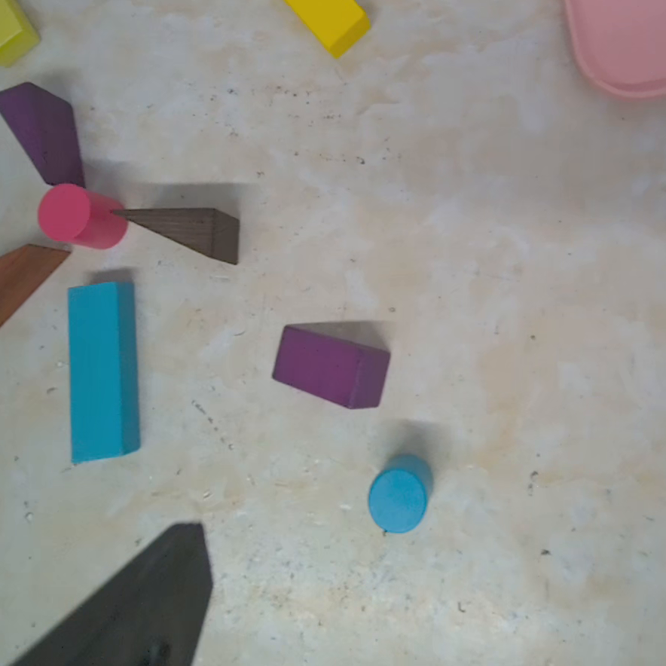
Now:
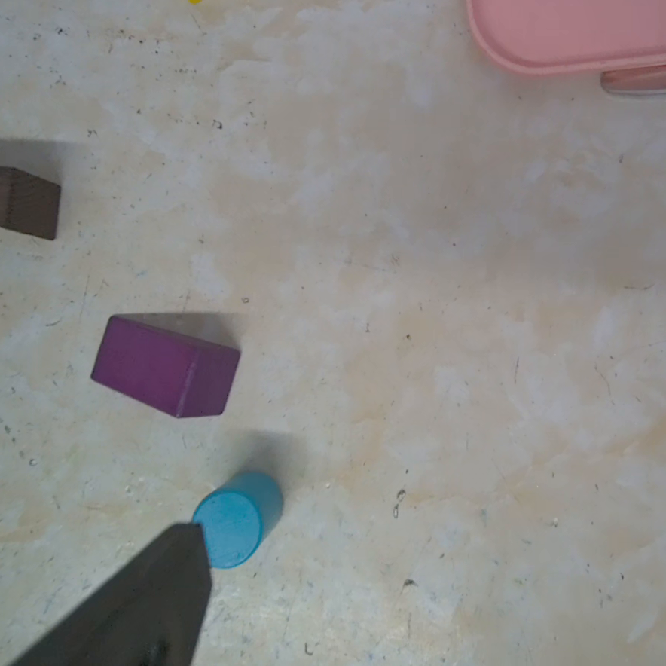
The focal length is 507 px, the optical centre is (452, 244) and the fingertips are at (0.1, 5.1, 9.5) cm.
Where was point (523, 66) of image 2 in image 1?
[624, 90]
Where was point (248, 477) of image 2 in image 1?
[404, 459]
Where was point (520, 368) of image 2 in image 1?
[636, 362]
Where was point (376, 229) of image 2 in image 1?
[499, 243]
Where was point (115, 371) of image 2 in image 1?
[292, 371]
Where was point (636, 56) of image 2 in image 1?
out of view
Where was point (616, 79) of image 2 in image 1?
out of view
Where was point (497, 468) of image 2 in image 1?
[619, 452]
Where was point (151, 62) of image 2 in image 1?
[304, 112]
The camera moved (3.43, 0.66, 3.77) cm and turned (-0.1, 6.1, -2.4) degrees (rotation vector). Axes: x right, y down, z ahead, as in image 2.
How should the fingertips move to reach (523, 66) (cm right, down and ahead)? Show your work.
Match in image 1: (624, 90)
Lens distortion: small
With the camera's turn undone = (624, 90) rotated by (0.1, -6.1, 2.4) degrees = (572, 100)
Disparity in x = 572 - 523 = 49 px
Pixels from centre = 572 - 452 = 120 px
Depth = (focal length * move right - pixels from centre * move ahead) / disparity = (507 * 3.43 - 120 * 3.77) / 49 = (1739.01 - 452.4) / 49 = 1286.61 / 49 = 26.3 cm
Right of the camera ~ 3.7 cm
Down from the camera ~ -8.6 cm
From the fingertips = (right, down, depth) - fingertips = (3.7, -8.6, 26.3) - (0.1, 5.1, 9.5) = (3.6, -13.7, 16.8) cm
Would the fingertips close on that exact spot? no
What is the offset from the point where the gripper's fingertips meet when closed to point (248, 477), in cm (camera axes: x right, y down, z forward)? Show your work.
Match in image 1: (404, 459)
Lens distortion: small
With the camera's turn undone = (404, 459) rotated by (0.1, -6.1, 2.4) degrees = (340, 458)
Disparity in x = 340 - 248 = 92 px
Pixels from centre = 340 - 452 = -112 px
Depth = (focal length * move right - pixels from centre * move ahead) / disparity = (507 * 3.43 - (-112) * 3.77) / 92 = (1739.01 - (-422.24)) / 92 = 2161.25 / 92 = 23.5 cm
Right of the camera ~ -9.5 cm
Down from the camera ~ 10.0 cm
From the fingertips = (right, down, depth) - fingertips = (-9.5, 10.0, 23.5) - (0.1, 5.1, 9.5) = (-9.6, 4.9, 14.0) cm
Would the fingertips close on that exact spot? no
